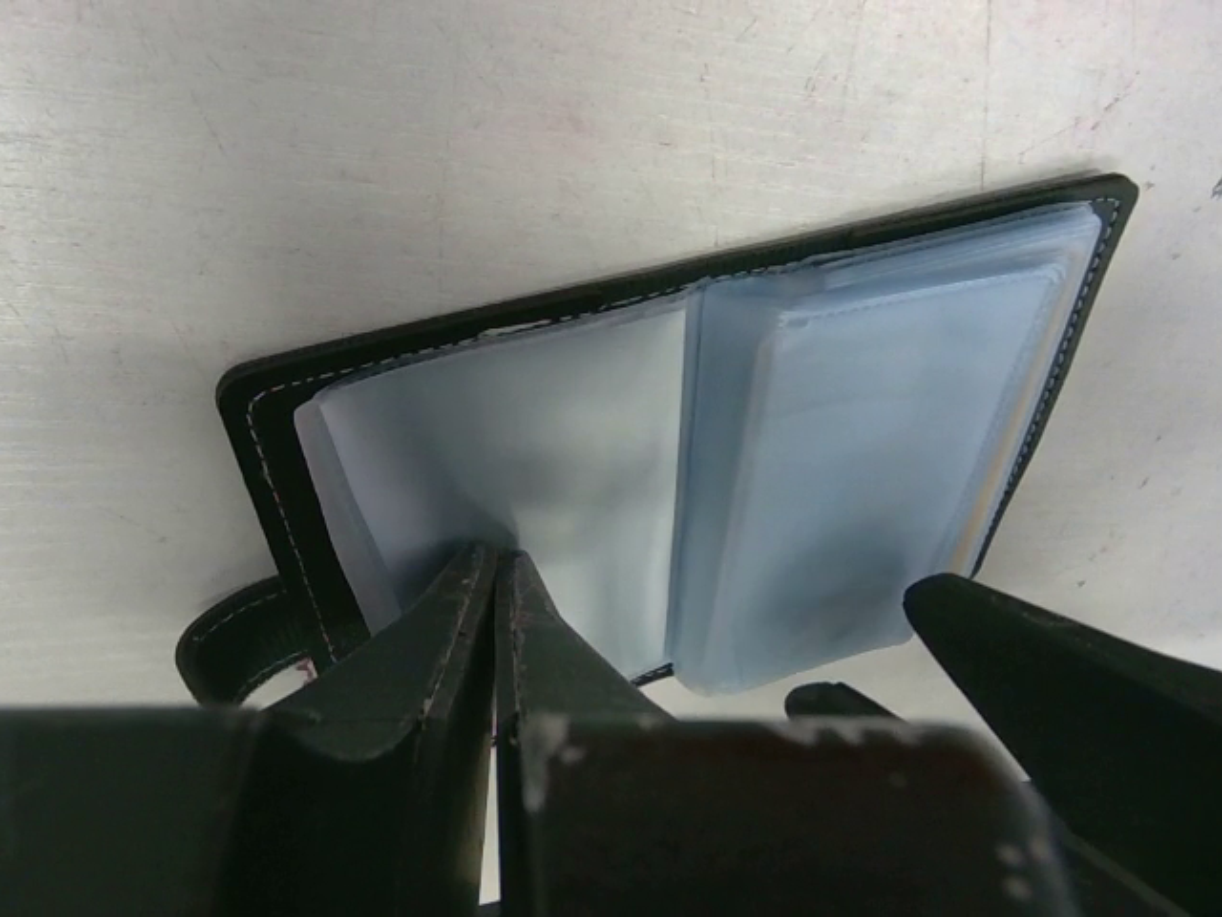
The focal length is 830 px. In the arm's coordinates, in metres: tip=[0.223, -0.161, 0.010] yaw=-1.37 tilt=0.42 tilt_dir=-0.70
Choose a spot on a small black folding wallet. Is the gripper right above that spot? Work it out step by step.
Small black folding wallet: at (734, 425)
Going straight down, the gripper lands at: (487, 544)
Error right in the picture ≈ 0.040 m
Error up in the picture ≈ 0.027 m
Picture right, in the arm's axes = (cos(yaw), sin(yaw)) = (cos(-1.37), sin(-1.37)) = (0.199, -0.980)
Picture up, in the arm's axes = (-sin(yaw), cos(yaw)) = (0.980, 0.199)
Move = error right × picture right + error up × picture up = 0.040 × (0.199, -0.980) + 0.027 × (0.980, 0.199) = (0.034, -0.034) m
New position = tip + move = (0.223, -0.161) + (0.034, -0.034) = (0.257, -0.195) m
Length of the move = √(0.034² + (-0.034)²) = 0.048 m
Lined up (within 0.02 m)? 0.048 ≥ 0.02, so no
